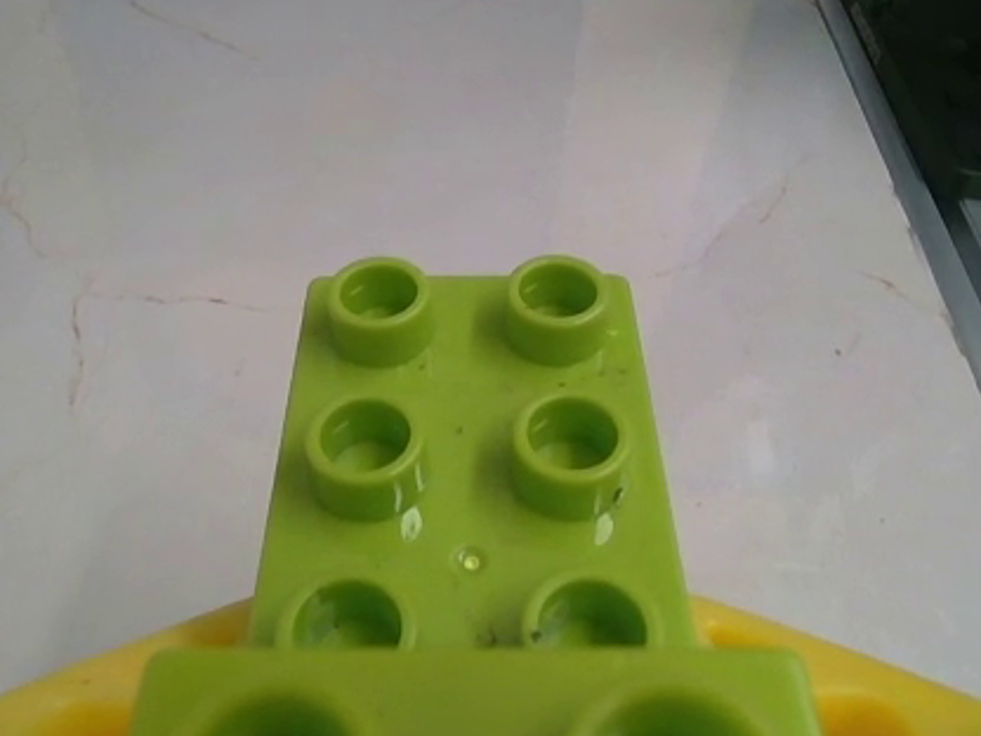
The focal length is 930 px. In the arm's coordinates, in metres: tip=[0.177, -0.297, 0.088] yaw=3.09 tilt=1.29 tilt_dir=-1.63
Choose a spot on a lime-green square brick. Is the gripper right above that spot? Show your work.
Lime-green square brick: at (470, 482)
Going straight down, the gripper lands at: (478, 648)
Offset right in the image ≈ -0.002 m
Offset up in the image ≈ 0.001 m
Image right, in the arm's axes = (cos(yaw), sin(yaw)) = (cos(3.09), sin(3.09)) = (-0.999, 0.052)
Image up, in the arm's axes = (-sin(yaw), cos(yaw)) = (-0.052, -0.999)
Move = offset right × image right + offset up × image up = -0.002 × (-0.999, 0.052) + 0.001 × (-0.052, -0.999) = (0.002, -0.001) m
Target = tip + move = (0.177, -0.297) + (0.002, -0.001) = (0.179, -0.298) m
Length of the move = √(0.002² + (-0.001)²) = 0.002 m
Lined up (within 0.02 m)? 0.002 < 0.02, so yes
